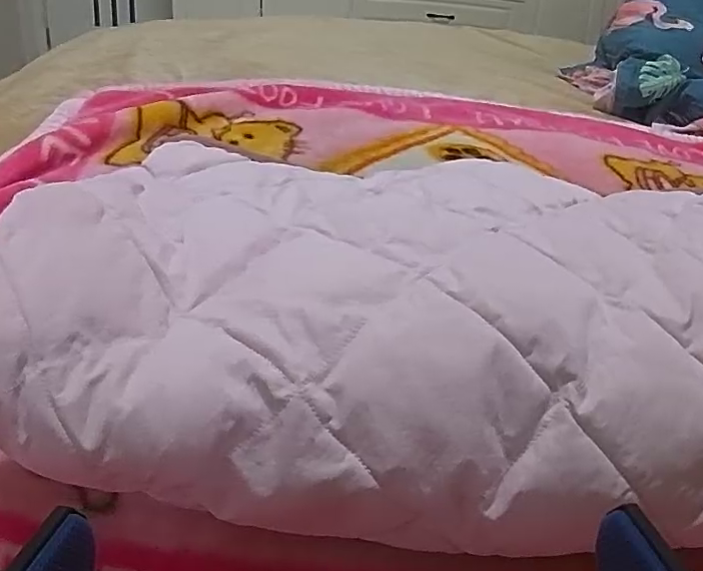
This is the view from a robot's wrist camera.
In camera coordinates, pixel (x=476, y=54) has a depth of 1.395m.
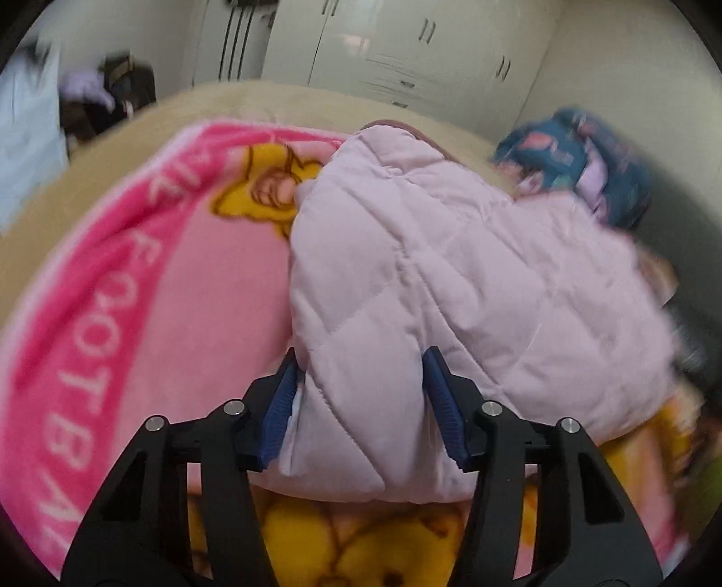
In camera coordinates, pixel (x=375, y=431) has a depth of 0.092m.
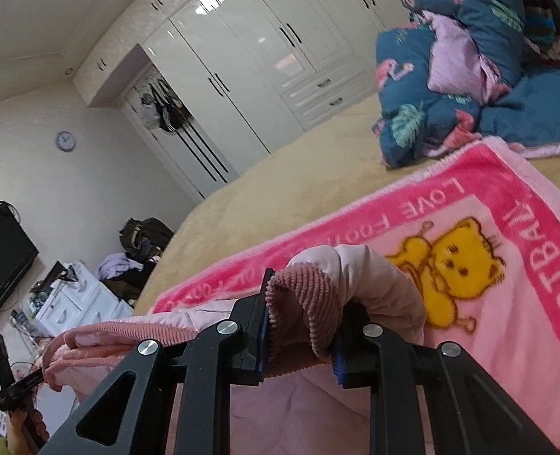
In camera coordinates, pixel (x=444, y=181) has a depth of 0.427m.
